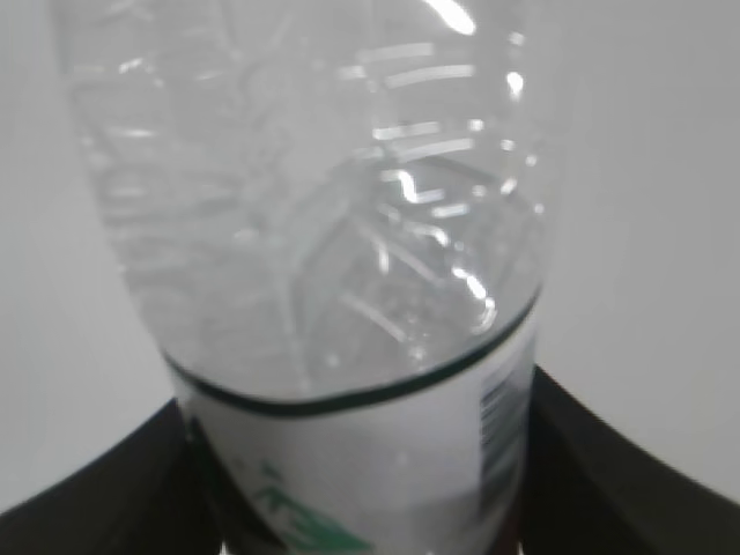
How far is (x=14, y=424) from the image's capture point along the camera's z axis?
27.3 cm

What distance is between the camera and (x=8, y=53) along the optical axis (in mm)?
293

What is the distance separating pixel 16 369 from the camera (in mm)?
274

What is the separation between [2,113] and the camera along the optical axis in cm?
28.5

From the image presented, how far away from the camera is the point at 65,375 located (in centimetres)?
27.3

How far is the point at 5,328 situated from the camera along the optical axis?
0.906 ft

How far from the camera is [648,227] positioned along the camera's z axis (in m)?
0.270

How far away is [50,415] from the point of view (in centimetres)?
27.1
